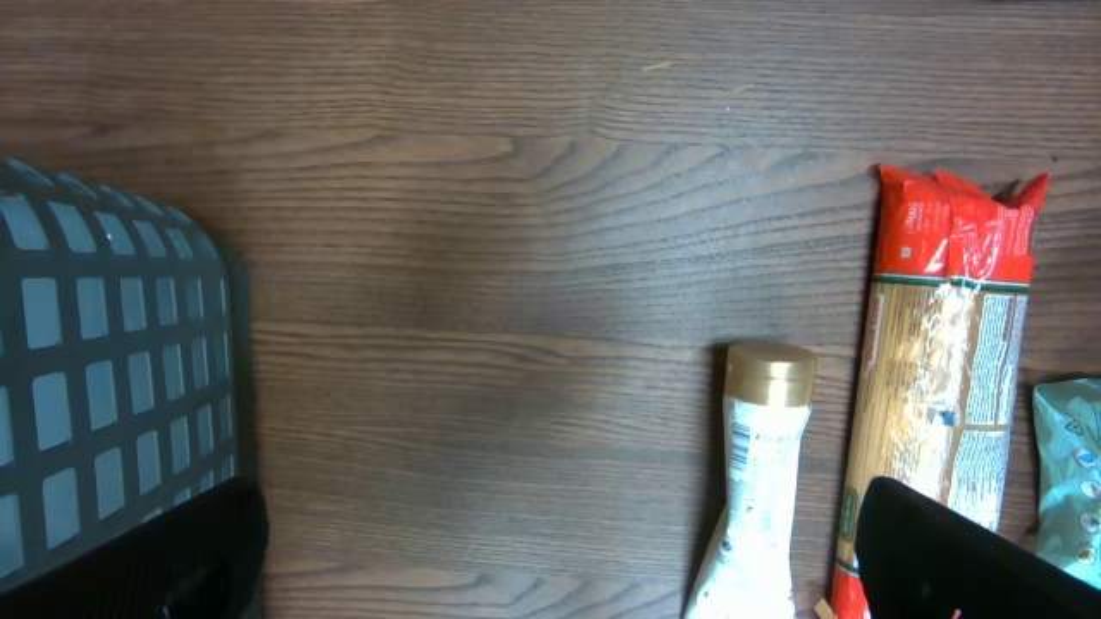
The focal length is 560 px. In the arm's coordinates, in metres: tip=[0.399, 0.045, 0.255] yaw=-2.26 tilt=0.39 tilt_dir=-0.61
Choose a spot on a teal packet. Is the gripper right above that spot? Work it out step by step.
Teal packet: at (1064, 401)
Spot straight below the gripper: (565, 337)
Gap right in the picture ≈ 0.304 m
Gap up in the picture ≈ -0.034 m
Picture right, in the arm's axes = (cos(yaw), sin(yaw)) = (cos(-2.26), sin(-2.26)) = (-0.636, -0.772)
Picture up, in the arm's axes = (-sin(yaw), cos(yaw)) = (0.772, -0.636)
Move = gap right × picture right + gap up × picture up = 0.304 × (-0.636, -0.772) + (-0.034) × (0.772, -0.636) = (-0.220, -0.213) m
Goal = tip + move = (0.399, 0.045) + (-0.220, -0.213) = (0.179, -0.168) m
Length of the move = √((-0.220)² + (-0.213)²) = 0.306 m
Lined up (within 0.02 m)? 0.306 ≥ 0.02, so no
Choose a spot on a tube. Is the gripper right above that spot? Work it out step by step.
Tube: at (744, 582)
Spot straight below the gripper: (565, 337)
Gap right in the picture ≈ 0.105 m
Gap up in the picture ≈ -0.137 m
Picture right, in the arm's axes = (cos(yaw), sin(yaw)) = (cos(-2.26), sin(-2.26)) = (-0.636, -0.772)
Picture up, in the arm's axes = (-sin(yaw), cos(yaw)) = (0.772, -0.636)
Move = gap right × picture right + gap up × picture up = 0.105 × (-0.636, -0.772) + (-0.137) × (0.772, -0.636) = (-0.173, 0.006) m
Goal = tip + move = (0.399, 0.045) + (-0.173, 0.006) = (0.226, 0.051) m
Length of the move = √((-0.173)² + 0.006²) = 0.173 m
Lined up (within 0.02 m)? 0.173 ≥ 0.02, so no
